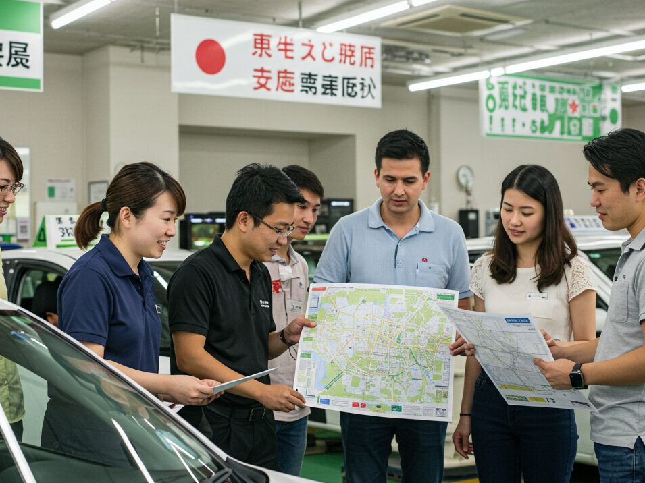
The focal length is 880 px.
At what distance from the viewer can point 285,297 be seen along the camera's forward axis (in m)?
3.32

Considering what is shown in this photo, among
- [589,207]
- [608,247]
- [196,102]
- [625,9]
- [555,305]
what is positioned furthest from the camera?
[589,207]

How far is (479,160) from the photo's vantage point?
15946 mm

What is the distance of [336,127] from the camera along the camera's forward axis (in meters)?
14.6

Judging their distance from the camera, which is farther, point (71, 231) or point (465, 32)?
point (465, 32)

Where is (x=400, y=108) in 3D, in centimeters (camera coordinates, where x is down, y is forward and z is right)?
(-231, 1541, 136)

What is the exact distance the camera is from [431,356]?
8.95ft

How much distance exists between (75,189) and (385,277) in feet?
33.4

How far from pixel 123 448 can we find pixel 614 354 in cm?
129

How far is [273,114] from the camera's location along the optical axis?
1387 cm

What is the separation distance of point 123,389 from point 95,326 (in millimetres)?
292

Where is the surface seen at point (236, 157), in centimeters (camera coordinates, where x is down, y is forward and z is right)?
(-139, 1451, -141)

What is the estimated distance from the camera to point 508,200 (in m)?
2.87

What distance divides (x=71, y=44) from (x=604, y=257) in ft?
29.2

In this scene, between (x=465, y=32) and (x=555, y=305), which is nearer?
(x=555, y=305)

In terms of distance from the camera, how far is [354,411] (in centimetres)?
267

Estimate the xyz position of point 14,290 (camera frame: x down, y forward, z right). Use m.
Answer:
(0.24, 4.35, -1.54)

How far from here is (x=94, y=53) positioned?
12184 mm

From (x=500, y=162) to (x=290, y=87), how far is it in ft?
29.6

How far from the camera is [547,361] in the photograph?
2.34 meters

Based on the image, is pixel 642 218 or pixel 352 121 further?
pixel 352 121

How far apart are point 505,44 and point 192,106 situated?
180 inches

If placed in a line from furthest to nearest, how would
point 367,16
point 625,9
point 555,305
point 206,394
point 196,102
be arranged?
point 196,102
point 625,9
point 367,16
point 555,305
point 206,394
